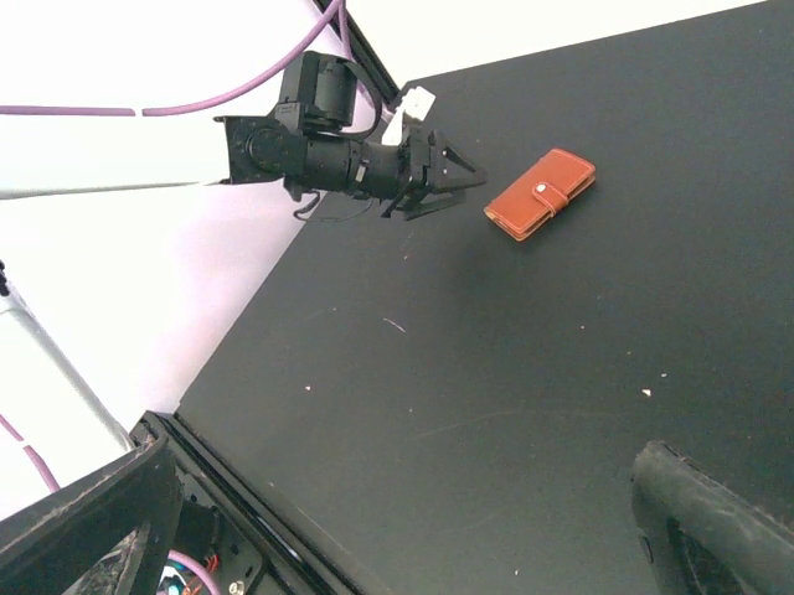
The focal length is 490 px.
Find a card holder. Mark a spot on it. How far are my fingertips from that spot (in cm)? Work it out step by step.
Where the fingertips would meet: at (406, 468), depth ≈ 9.6 cm
Card holder: at (555, 180), depth ≈ 51.4 cm
Forward = object depth - fingertip depth = 51.4 - 9.6 = 41.8 cm
Right of the fingertips ≈ 17.0 cm
Down from the fingertips ≈ -15.9 cm
Straight-line distance = √(forward² + right² + down²) = √(41.8² + 17.0² + (-15.9)²) = 47.8 cm
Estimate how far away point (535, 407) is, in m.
0.405
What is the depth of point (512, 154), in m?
0.613
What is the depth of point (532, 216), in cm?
50.3
